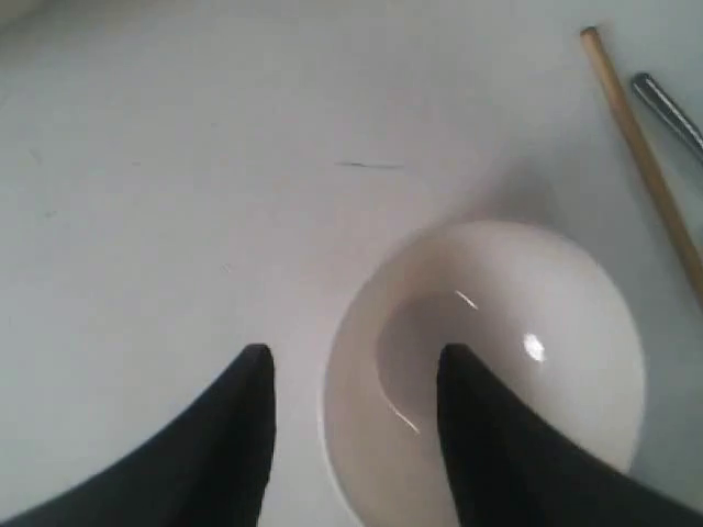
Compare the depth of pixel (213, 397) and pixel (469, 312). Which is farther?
pixel (469, 312)
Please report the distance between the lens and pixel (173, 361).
8.3 inches
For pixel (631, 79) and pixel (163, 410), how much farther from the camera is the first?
1.5 inches
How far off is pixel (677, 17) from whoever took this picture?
10.1 inches
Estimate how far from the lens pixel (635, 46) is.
9.9 inches
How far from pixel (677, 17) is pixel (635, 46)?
1.2 inches
